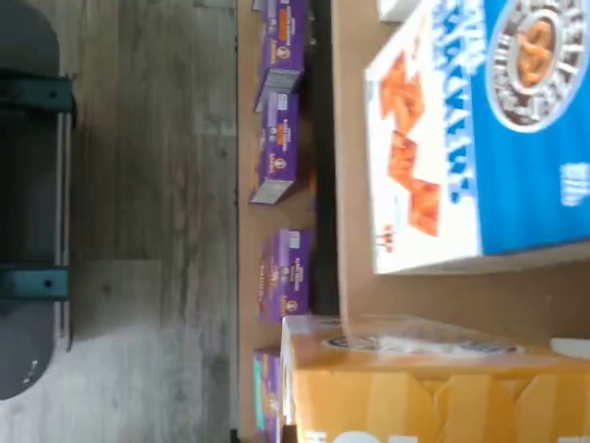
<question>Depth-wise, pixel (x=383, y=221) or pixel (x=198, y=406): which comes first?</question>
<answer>Pixel (x=383, y=221).</answer>
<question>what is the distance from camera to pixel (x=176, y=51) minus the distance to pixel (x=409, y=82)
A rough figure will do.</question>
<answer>80 cm.</answer>
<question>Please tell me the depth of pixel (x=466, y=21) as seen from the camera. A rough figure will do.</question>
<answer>25 cm.</answer>
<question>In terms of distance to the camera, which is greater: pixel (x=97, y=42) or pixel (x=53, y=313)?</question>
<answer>Pixel (x=97, y=42).</answer>
